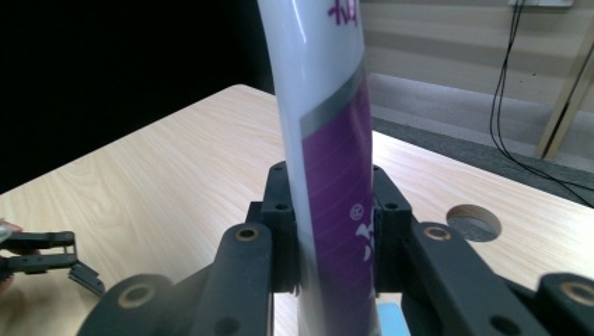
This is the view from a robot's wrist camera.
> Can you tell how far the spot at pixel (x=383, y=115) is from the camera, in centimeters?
184.9 cm
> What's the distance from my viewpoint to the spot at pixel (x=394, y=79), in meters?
1.670 m
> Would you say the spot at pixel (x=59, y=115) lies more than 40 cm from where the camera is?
yes
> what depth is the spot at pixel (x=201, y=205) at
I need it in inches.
15.4 in
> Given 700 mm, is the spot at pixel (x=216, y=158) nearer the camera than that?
yes
